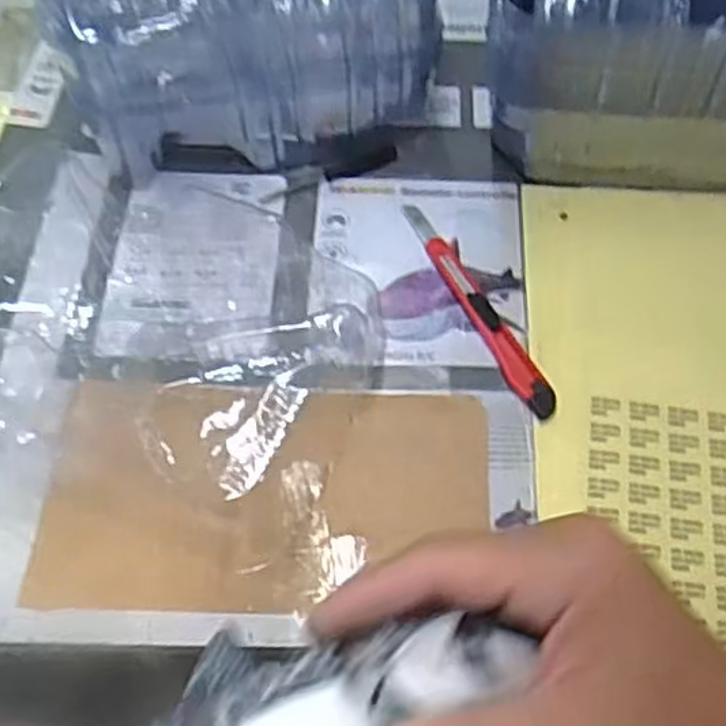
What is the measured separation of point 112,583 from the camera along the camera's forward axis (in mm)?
391

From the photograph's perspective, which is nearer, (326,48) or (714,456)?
(714,456)

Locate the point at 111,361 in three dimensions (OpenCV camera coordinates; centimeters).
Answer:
(-12.7, -0.1, 43.9)

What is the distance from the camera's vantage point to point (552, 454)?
16.22 inches

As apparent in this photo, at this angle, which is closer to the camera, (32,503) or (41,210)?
(32,503)

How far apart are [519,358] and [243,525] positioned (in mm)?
162

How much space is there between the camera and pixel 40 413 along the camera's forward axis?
1.393 ft

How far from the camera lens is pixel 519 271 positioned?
470 mm

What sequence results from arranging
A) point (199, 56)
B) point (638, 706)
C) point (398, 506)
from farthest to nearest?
point (199, 56) → point (398, 506) → point (638, 706)

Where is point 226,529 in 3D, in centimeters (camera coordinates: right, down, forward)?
(-6.3, 7.7, 40.0)

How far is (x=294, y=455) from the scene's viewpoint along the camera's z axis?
413 mm

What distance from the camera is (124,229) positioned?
19.21 inches

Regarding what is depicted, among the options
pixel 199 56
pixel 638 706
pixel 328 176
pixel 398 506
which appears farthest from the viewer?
pixel 328 176

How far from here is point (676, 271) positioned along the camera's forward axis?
1.541 ft

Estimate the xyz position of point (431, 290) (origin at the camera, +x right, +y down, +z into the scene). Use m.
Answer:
(0.038, -0.040, 0.464)

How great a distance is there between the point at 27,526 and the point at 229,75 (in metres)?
0.251

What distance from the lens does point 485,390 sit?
1.412ft

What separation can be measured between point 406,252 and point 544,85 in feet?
0.384

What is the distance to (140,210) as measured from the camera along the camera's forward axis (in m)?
0.495

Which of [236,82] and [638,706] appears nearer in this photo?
[638,706]

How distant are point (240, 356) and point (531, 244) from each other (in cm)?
17.7

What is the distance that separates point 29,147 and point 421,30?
0.243 meters

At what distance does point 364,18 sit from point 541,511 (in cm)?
27.2
